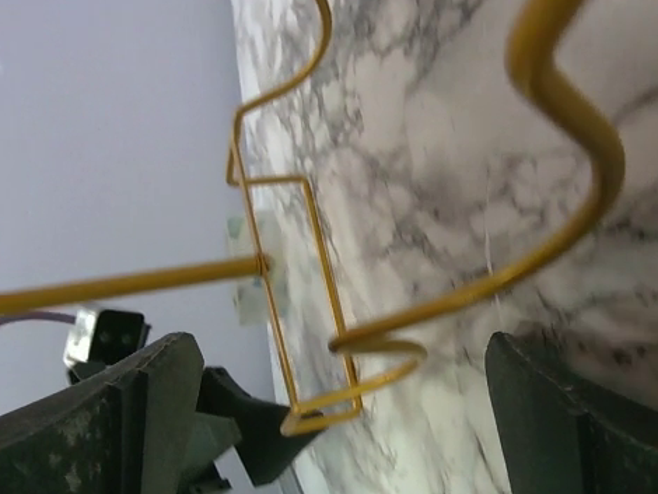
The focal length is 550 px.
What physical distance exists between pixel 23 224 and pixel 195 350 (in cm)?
59.7

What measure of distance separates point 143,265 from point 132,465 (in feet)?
2.010

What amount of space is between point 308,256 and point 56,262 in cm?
41.1

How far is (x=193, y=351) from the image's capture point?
146 mm

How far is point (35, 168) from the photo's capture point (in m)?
0.648

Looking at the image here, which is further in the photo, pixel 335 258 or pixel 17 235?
pixel 17 235

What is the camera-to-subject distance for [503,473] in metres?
0.156

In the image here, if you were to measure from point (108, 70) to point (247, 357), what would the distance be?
1.266ft

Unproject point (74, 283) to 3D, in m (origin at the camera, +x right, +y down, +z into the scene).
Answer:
(-0.111, 0.016, 0.244)

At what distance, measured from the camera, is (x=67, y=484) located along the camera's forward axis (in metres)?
0.084

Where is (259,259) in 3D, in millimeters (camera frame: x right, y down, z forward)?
(-32, 6, 262)

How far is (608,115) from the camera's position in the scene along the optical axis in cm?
10.3

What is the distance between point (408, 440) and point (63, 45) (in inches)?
24.06

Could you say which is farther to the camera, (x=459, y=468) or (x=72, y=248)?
(x=72, y=248)

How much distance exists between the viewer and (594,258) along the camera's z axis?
0.365 ft

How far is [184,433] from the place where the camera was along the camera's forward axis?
13.7 centimetres

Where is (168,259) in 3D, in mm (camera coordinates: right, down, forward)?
(-198, 16, 694)

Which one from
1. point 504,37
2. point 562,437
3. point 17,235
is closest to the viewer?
point 562,437

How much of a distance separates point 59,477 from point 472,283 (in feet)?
0.390

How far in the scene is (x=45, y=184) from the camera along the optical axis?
653 mm

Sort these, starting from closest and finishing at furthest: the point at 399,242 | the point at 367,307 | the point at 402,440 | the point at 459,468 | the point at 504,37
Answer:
the point at 504,37
the point at 459,468
the point at 399,242
the point at 402,440
the point at 367,307

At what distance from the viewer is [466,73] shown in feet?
0.505

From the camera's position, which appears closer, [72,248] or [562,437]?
[562,437]
